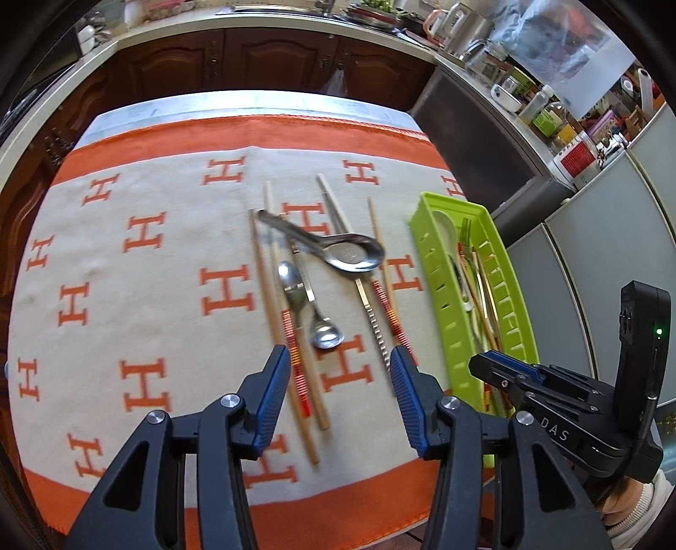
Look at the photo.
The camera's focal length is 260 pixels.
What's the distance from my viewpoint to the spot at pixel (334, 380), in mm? 208 millimetres, roughly.
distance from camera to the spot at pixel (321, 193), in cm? It's about 28.6 centimetres away.
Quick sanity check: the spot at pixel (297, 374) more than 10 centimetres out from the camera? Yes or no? yes
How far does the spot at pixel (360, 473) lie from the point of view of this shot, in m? Looks like 0.179 metres.
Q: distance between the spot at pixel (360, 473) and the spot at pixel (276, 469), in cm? It's about 7.0 centimetres.
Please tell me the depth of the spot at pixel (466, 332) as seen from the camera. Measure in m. Roughly 0.214 metres.
